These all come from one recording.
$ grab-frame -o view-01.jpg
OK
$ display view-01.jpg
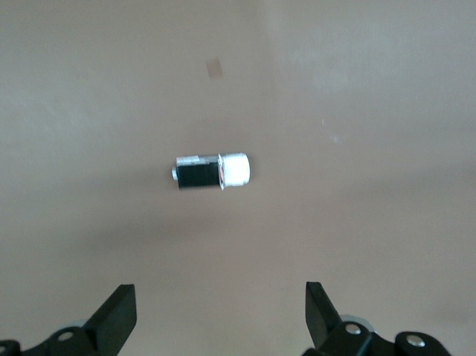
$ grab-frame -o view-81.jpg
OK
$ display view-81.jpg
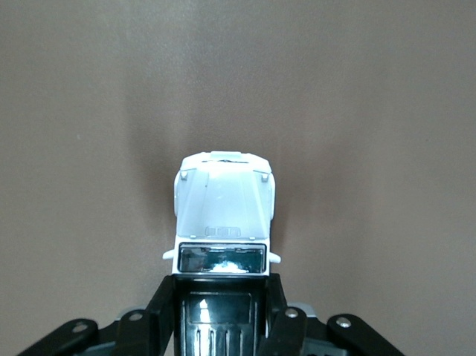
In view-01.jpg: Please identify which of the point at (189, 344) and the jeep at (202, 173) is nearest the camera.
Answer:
the jeep at (202, 173)
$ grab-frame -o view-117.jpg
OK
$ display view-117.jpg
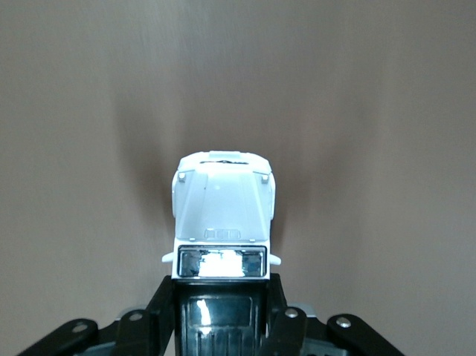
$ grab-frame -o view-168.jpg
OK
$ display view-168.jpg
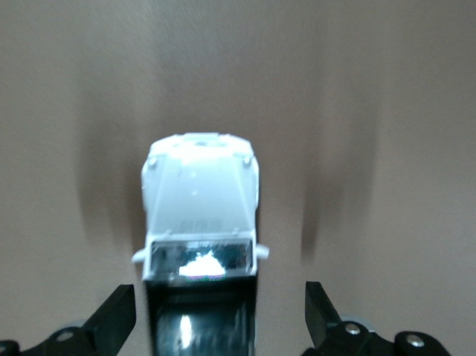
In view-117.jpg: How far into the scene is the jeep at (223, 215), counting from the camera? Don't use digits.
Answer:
five inches
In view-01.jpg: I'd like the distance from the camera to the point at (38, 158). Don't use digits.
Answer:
twenty inches
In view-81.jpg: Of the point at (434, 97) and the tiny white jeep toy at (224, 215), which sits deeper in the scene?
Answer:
the point at (434, 97)
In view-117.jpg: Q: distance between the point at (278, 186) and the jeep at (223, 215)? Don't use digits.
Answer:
two inches
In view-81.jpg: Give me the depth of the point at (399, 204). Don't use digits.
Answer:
seven inches
